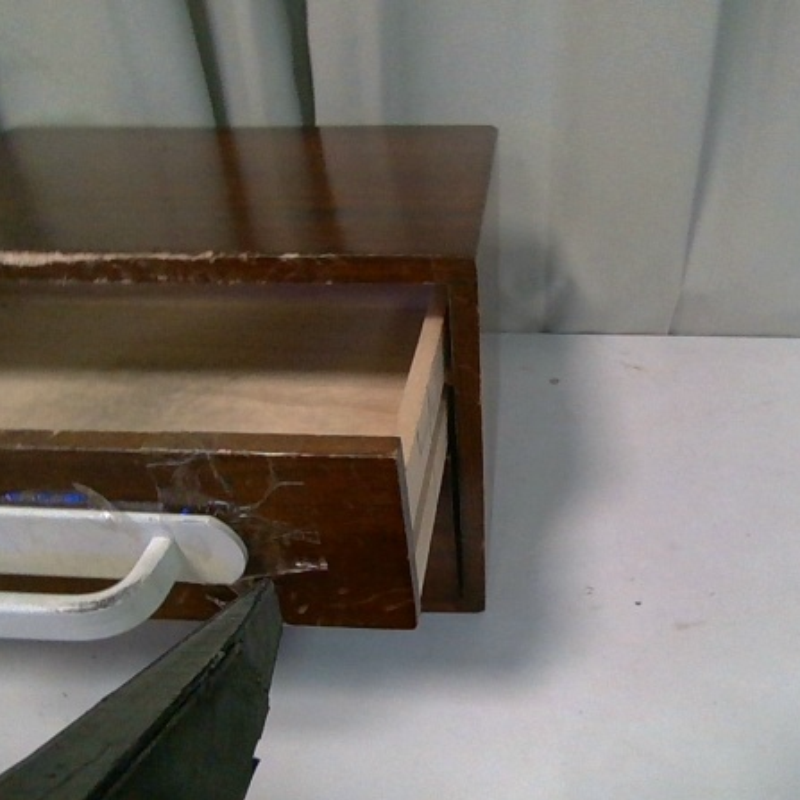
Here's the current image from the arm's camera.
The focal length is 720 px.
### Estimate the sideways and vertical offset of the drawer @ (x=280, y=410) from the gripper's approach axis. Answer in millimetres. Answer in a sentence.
It's 114 millimetres to the left and 88 millimetres down in the gripper's frame.

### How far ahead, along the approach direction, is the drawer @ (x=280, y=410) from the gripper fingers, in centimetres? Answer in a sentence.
The remaining forward travel before the fingers are even with the drawer @ (x=280, y=410) is 22.2 centimetres.

